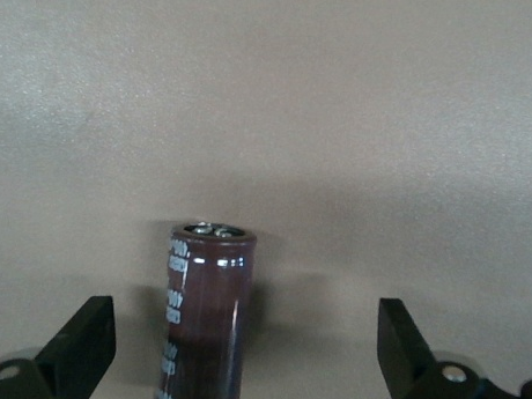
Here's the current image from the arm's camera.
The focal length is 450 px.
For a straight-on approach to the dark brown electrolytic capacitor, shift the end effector 1.0 centimeters left and 1.1 centimeters up.
